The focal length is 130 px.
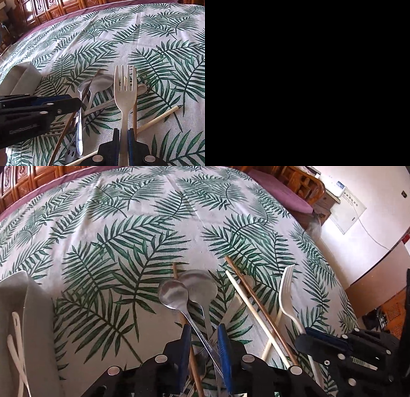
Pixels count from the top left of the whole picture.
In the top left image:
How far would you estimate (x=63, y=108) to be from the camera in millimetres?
148

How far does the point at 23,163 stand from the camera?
0.581 ft

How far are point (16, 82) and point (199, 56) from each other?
469mm

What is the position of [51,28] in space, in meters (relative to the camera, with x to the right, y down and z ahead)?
(-0.277, -0.291, 0.625)

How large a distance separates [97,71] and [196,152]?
21.5cm

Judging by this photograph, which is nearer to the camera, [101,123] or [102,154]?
[102,154]

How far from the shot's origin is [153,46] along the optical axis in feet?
0.84

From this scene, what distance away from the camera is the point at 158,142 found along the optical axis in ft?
0.45

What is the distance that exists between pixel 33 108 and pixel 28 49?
0.56 m

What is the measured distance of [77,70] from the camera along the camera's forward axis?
28.2 cm

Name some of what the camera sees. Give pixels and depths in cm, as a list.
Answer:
- flat cream plastic fork (125, 93): 14.4 cm

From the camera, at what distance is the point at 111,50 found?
293 millimetres

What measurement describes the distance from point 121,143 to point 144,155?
0.107ft

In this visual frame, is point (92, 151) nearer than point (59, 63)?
Yes

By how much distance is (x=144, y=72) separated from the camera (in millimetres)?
217

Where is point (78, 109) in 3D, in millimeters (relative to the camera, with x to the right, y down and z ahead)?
(-32, 34, 171)

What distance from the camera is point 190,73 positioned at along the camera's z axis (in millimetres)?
184
